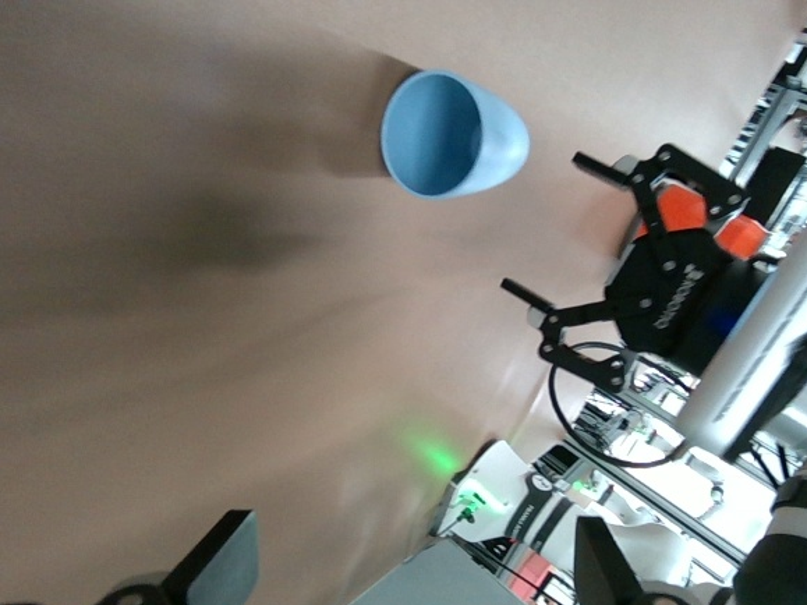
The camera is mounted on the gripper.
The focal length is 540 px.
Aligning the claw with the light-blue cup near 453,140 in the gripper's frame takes 0.012 metres right and 0.191 metres up.
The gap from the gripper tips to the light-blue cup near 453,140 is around 0.322 metres.
